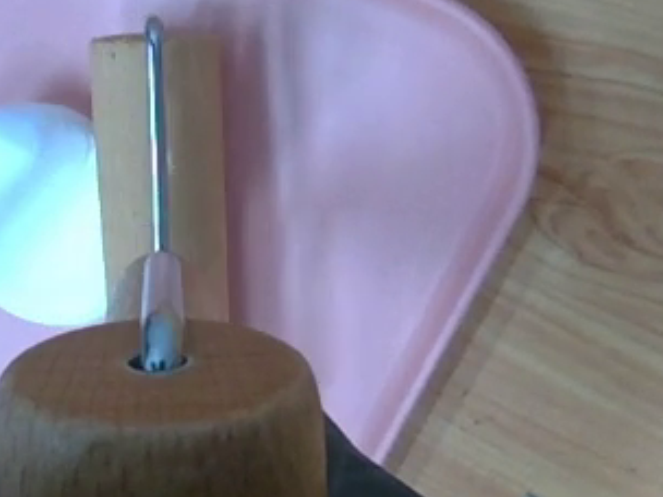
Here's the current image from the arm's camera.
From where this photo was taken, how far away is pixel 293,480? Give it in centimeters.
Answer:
8.2
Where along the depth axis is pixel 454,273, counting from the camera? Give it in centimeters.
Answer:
23.2
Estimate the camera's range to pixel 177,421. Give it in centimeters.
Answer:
7.6
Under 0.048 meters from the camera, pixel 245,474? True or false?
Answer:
False.
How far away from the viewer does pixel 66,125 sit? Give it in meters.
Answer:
0.233
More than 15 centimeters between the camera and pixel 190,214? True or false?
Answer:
True.
